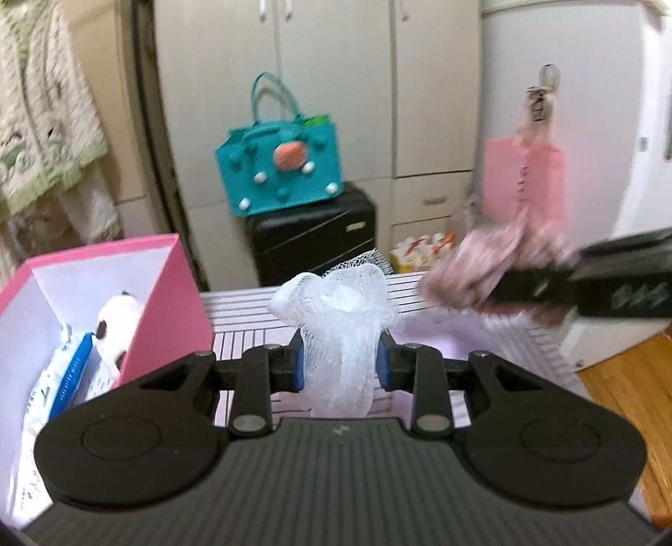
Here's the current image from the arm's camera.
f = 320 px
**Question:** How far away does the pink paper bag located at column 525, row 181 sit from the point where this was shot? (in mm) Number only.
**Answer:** 737

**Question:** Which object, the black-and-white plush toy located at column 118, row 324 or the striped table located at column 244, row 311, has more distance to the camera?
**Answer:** striped table

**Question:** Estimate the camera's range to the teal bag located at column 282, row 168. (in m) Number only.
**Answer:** 0.699

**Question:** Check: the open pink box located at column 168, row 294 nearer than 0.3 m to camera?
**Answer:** yes

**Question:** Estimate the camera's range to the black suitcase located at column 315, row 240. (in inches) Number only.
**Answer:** 31.7

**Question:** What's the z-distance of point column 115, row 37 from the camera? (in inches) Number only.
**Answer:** 23.6

